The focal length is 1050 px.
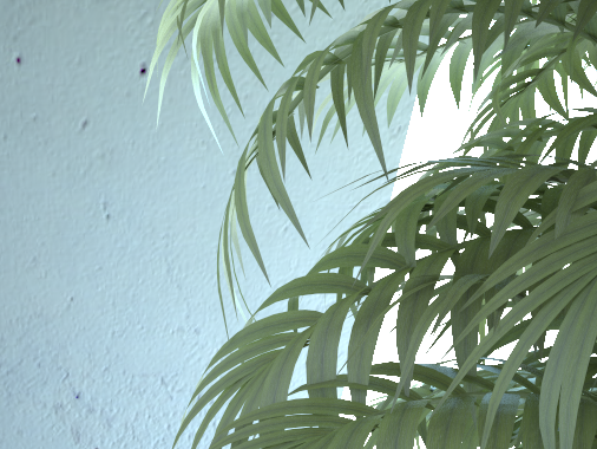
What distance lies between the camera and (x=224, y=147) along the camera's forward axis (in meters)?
1.56

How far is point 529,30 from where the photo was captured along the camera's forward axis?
2.22 feet

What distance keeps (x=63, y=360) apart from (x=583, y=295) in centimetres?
145

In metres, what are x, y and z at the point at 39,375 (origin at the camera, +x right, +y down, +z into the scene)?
(-0.43, 0.25, 1.77)

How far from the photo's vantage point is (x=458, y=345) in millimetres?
529

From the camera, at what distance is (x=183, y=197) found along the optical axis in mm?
1600

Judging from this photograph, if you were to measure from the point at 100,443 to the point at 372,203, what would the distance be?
68cm

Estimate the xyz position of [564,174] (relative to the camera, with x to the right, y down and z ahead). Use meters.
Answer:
(0.13, -0.02, 0.51)

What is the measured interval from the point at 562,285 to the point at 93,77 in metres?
1.10

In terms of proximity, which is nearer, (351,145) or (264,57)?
(264,57)

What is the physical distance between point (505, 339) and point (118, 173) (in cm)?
103

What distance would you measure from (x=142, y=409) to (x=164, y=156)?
550 mm

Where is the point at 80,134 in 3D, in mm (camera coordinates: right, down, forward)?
(-305, -126, 1494)

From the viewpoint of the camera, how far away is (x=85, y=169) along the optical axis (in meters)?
1.53

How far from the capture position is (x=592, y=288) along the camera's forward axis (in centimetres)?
42

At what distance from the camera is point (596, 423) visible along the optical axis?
475mm

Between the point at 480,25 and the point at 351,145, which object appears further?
the point at 351,145

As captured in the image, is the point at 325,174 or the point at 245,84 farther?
the point at 325,174

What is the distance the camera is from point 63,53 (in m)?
1.41

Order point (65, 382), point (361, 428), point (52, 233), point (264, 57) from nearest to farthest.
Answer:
point (361, 428) → point (264, 57) → point (52, 233) → point (65, 382)

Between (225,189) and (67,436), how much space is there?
1.96 feet

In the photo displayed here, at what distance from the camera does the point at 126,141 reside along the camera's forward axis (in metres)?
1.52

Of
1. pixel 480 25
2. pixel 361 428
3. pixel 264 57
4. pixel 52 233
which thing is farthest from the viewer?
pixel 52 233
